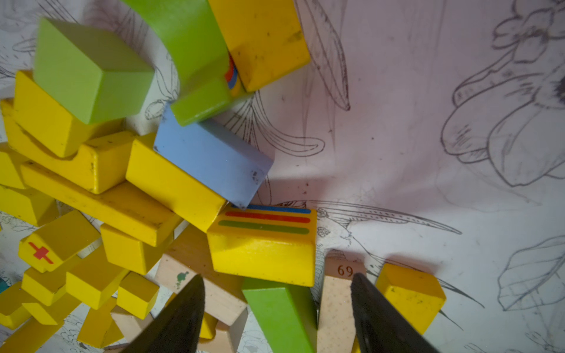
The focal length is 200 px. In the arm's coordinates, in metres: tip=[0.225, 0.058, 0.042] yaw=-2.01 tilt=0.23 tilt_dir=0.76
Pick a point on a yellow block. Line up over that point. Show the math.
Yellow block: at (410, 288)
Spot straight below the gripper: (282, 271)
Error right in the image ≈ 0.069 m
Error up in the image ≈ -0.014 m
Image right, in the arm's axes = (cos(yaw), sin(yaw)) = (cos(-2.01), sin(-2.01)) = (-0.425, -0.905)
Image up, in the arm's axes = (-sin(yaw), cos(yaw)) = (0.905, -0.425)
Move = error right · image right + error up · image up = 0.069 · (-0.425, -0.905) + (-0.014) · (0.905, -0.425) = (-0.042, -0.056) m
New position = tip + move = (0.225, 0.058) + (-0.042, -0.056) = (0.183, 0.002) m
Length of the move = √((-0.042)² + (-0.056)²) = 0.070 m
Lined up before moving (within 0.02 m)? 0.070 ≥ 0.02, so no
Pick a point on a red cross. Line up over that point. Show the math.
Red cross: at (42, 251)
Spot straight below the gripper: (282, 271)
Error right in the image ≈ -0.181 m
Error up in the image ≈ -0.023 m, after correcting for the viewing angle (in raw pixels, the point is above the landing spot)
Image right, in the arm's axes = (cos(yaw), sin(yaw)) = (cos(-2.01), sin(-2.01)) = (-0.425, -0.905)
Image up, in the arm's axes = (-sin(yaw), cos(yaw)) = (0.905, -0.425)
Move = error right · image right + error up · image up = -0.181 · (-0.425, -0.905) + (-0.023) · (0.905, -0.425) = (0.056, 0.174) m
New position = tip + move = (0.225, 0.058) + (0.056, 0.174) = (0.281, 0.232) m
Length of the move = √(0.056² + 0.174²) = 0.183 m
Lined up before moving (within 0.02 m)? 0.183 ≥ 0.02, so no
